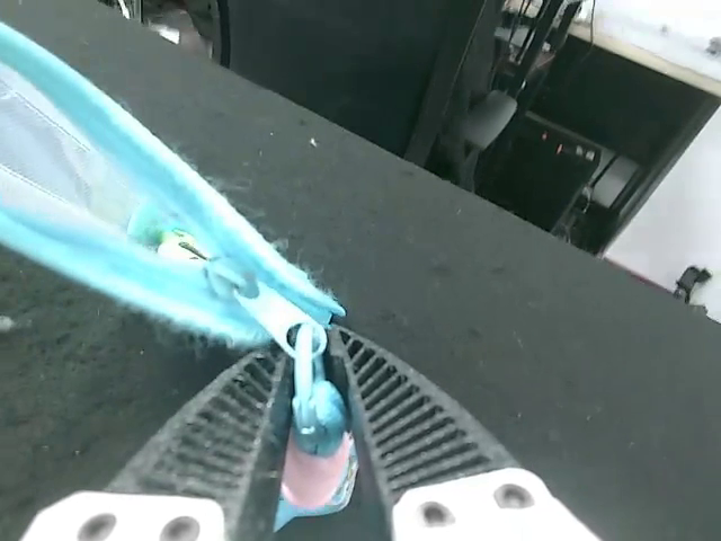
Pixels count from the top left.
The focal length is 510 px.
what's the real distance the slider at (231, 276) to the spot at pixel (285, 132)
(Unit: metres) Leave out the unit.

0.315

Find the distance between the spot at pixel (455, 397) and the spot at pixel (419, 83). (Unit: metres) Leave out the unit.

0.504

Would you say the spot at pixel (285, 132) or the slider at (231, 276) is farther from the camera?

spot at pixel (285, 132)

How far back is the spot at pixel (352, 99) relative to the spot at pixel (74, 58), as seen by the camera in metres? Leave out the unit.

0.300

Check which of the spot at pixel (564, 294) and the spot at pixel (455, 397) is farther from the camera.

spot at pixel (564, 294)

